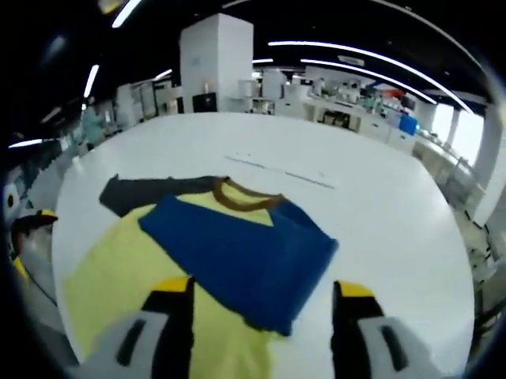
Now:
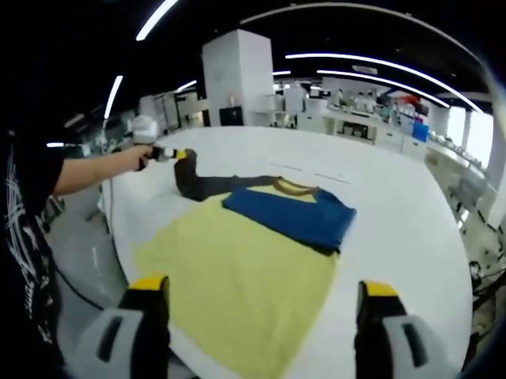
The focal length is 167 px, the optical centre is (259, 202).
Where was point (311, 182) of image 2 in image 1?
[274, 187]
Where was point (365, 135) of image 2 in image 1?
[347, 125]
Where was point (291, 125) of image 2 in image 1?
[268, 113]
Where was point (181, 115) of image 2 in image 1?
[158, 103]
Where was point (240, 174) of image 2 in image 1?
[179, 175]
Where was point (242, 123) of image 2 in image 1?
[216, 110]
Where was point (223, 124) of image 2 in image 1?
[195, 111]
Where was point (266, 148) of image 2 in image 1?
[225, 136]
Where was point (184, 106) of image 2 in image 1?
[162, 94]
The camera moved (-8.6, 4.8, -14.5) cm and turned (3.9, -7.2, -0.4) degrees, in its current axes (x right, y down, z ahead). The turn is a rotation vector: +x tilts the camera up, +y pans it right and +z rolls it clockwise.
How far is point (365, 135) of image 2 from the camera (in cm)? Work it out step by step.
Match in image 1: (347, 125)
Lens distortion: too large to triangulate
Depth by eye ≈ 351.3 cm
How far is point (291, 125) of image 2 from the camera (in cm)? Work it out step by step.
Match in image 1: (268, 113)
Lens distortion: too large to triangulate
Depth by eye ≈ 268.9 cm
